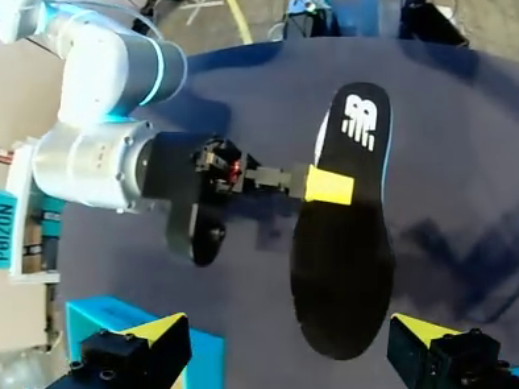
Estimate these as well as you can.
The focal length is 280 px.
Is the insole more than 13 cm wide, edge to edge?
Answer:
No
